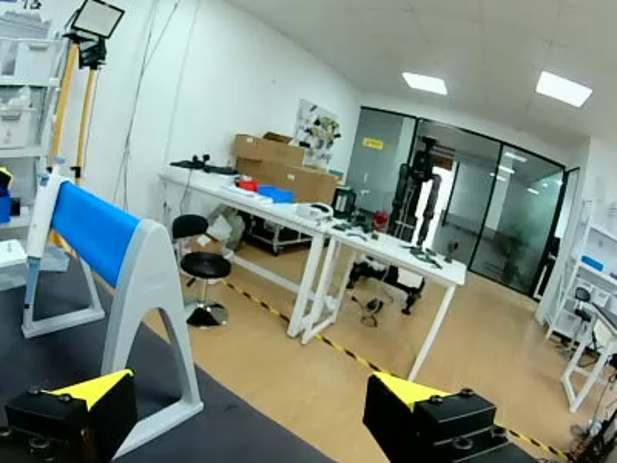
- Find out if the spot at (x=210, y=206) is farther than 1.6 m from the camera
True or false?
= true
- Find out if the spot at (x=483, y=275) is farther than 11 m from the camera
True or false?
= false
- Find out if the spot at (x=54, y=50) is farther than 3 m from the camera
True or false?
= false
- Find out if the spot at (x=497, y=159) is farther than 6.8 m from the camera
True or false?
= false
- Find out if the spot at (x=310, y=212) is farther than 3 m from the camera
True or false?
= false
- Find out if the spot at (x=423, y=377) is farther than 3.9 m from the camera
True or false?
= false
